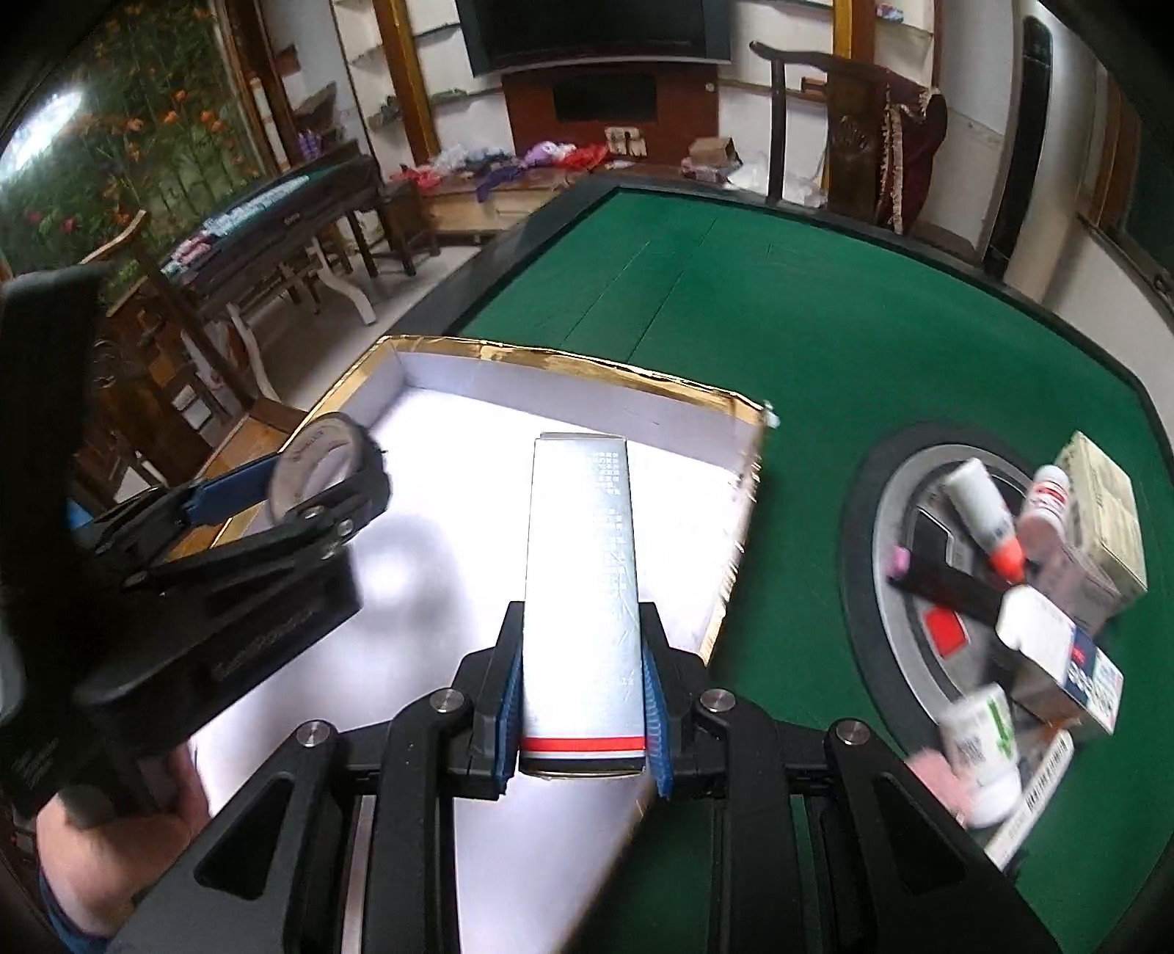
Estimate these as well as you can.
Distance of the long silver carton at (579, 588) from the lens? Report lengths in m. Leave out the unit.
0.107
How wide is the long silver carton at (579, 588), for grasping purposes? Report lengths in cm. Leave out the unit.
2.7
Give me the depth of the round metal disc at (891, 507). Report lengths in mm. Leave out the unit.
196
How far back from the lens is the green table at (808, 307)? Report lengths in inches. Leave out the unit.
11.6
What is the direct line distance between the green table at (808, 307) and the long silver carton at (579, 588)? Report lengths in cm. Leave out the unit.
30.8
